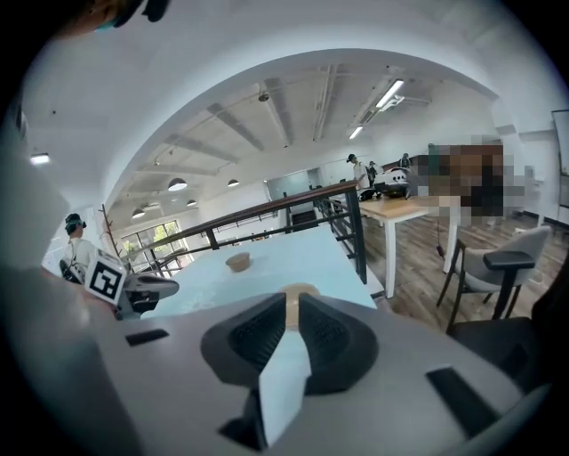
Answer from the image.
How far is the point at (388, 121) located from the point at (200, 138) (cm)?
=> About 656.8 centimetres.
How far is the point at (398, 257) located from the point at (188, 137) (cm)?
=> About 558.7 centimetres.
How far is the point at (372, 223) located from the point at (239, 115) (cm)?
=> About 454.1 centimetres.
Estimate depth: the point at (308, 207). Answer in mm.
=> About 6900 millimetres.
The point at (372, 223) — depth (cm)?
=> About 274.4 centimetres.
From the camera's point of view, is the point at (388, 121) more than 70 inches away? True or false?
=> True.
